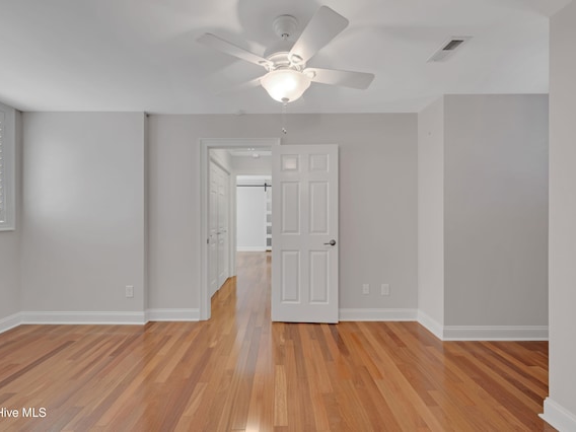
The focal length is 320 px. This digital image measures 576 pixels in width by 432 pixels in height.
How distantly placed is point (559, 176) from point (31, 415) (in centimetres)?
361

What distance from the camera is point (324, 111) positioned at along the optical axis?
3811mm

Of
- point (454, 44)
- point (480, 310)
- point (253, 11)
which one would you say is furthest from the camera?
point (480, 310)

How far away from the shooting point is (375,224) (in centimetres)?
393

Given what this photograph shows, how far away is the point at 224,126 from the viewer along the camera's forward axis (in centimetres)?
390

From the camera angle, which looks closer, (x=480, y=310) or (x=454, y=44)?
(x=454, y=44)

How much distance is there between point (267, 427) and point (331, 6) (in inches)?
98.7

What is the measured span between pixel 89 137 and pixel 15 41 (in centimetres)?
165

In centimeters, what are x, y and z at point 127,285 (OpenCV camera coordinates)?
(-190, 82, 373)

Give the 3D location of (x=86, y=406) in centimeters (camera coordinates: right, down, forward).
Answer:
(-135, 128, 212)

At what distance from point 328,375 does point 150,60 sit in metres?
2.87

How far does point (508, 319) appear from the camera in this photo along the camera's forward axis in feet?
11.0

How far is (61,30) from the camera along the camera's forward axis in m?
2.08

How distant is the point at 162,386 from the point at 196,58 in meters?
2.51

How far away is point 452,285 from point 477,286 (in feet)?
0.82

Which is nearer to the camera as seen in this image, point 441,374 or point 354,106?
point 441,374

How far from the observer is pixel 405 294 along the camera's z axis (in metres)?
3.92

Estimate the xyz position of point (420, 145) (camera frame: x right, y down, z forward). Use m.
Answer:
(1.59, -0.85, 3.89)

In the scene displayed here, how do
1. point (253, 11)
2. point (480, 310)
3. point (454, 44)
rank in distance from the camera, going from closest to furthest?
point (253, 11), point (454, 44), point (480, 310)

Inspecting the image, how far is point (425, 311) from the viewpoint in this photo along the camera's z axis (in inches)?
147

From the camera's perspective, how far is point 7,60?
2.47 m

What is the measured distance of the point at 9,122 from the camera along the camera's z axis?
11.6 ft
